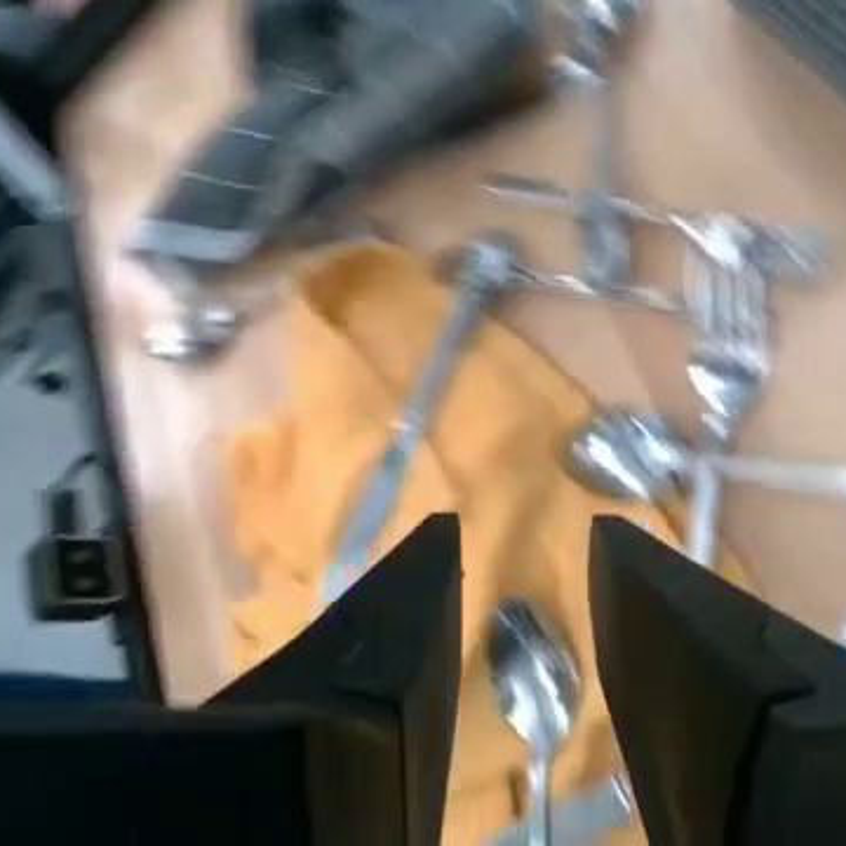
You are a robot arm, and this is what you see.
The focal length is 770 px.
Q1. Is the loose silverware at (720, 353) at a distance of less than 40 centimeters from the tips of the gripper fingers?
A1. Yes.

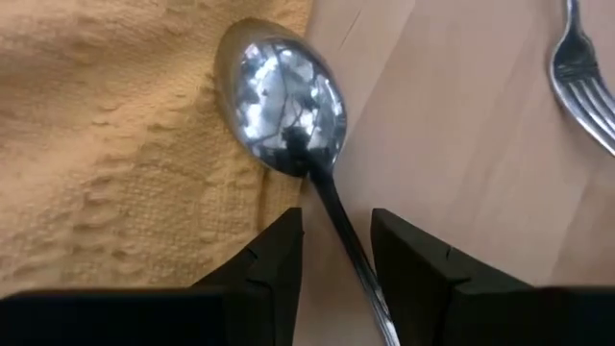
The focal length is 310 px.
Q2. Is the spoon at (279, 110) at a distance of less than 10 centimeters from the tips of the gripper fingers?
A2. Yes.

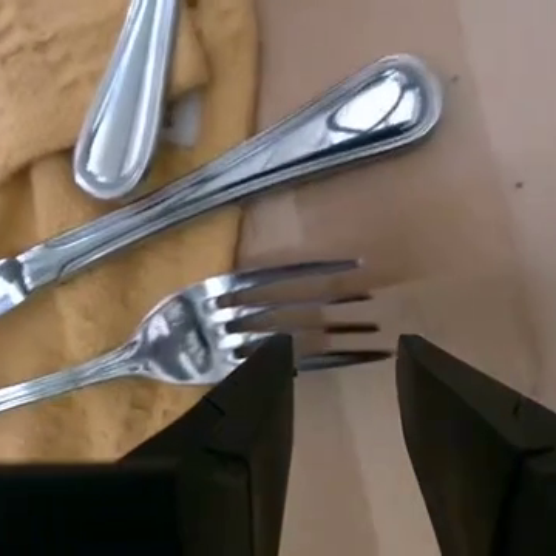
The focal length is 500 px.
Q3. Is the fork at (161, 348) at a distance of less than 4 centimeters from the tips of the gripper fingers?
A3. No.

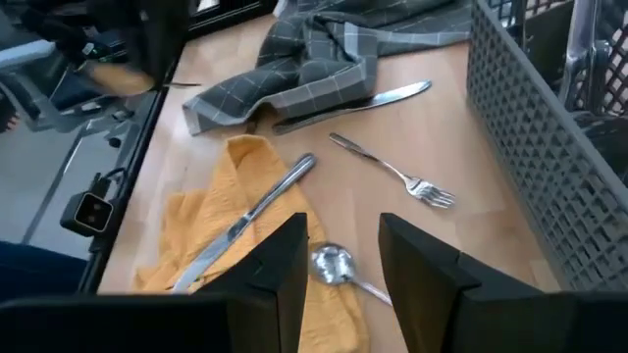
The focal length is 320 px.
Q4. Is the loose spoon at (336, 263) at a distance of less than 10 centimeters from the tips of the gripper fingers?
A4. No.

